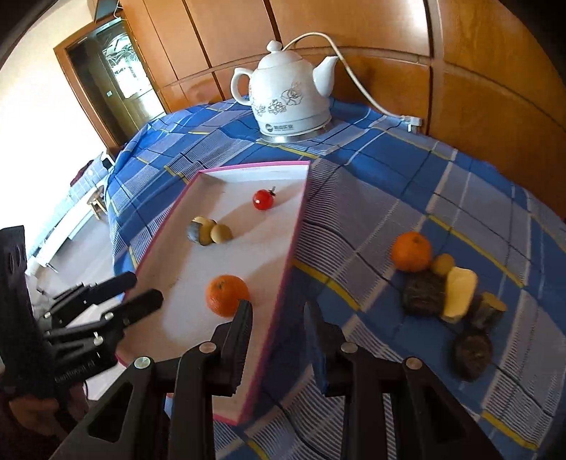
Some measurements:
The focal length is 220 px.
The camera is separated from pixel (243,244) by 25 cm.
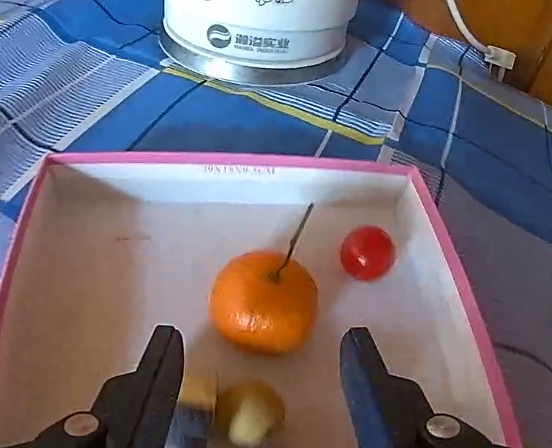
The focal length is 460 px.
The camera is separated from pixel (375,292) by 21 cm.
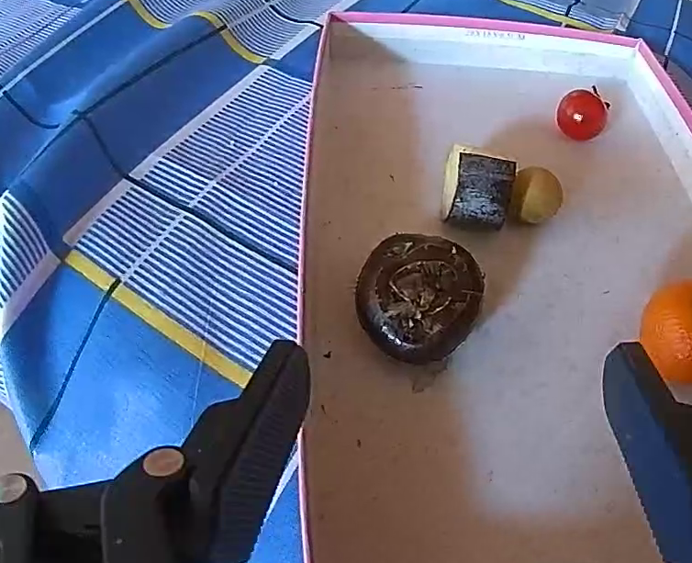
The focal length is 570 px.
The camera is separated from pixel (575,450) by 17 cm.
